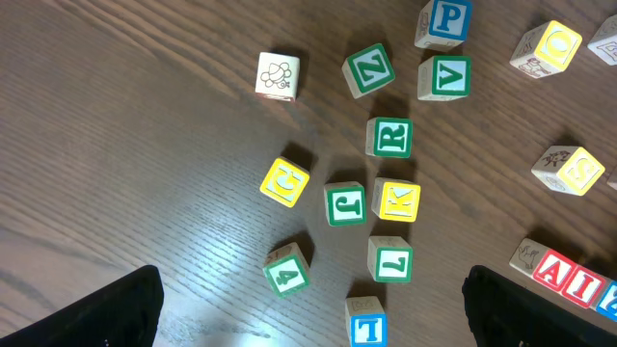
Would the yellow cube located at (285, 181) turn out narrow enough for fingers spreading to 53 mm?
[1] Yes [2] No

[1] Yes

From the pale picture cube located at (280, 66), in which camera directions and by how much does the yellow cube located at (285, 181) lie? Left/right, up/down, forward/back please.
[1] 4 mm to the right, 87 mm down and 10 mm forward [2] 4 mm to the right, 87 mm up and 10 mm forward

[1] 4 mm to the right, 87 mm down and 10 mm forward

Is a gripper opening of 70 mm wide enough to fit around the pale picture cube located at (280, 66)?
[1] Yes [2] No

[1] Yes

